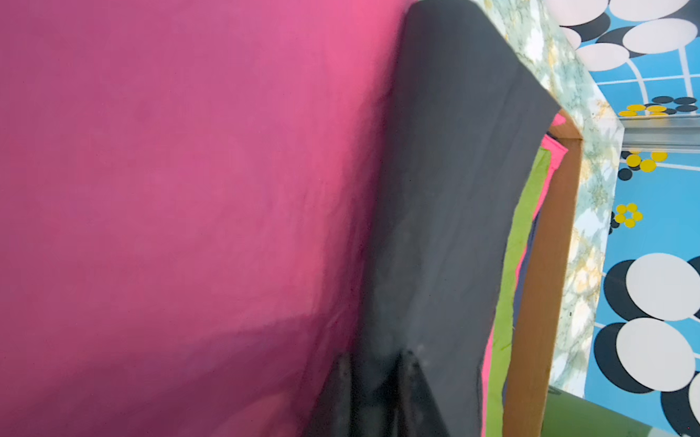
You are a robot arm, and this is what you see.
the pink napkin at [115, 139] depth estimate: 0.052 m.
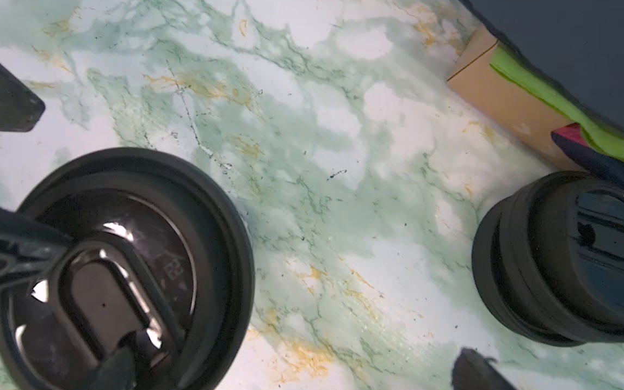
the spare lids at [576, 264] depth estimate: 0.194 m.
